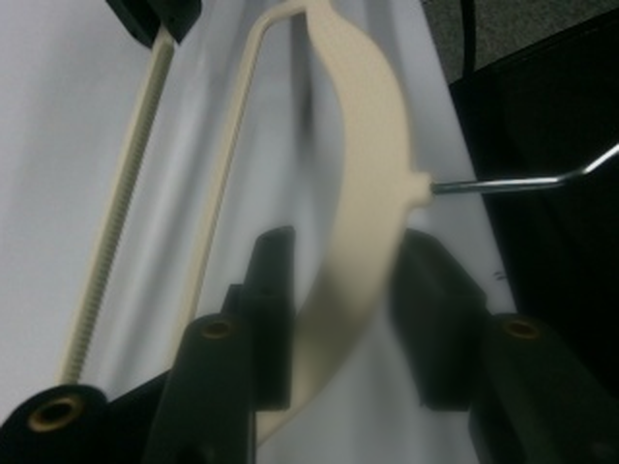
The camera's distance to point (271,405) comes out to 7.8 centimeters.
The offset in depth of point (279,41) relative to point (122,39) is -5.3 centimeters.
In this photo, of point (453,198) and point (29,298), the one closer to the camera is point (453,198).
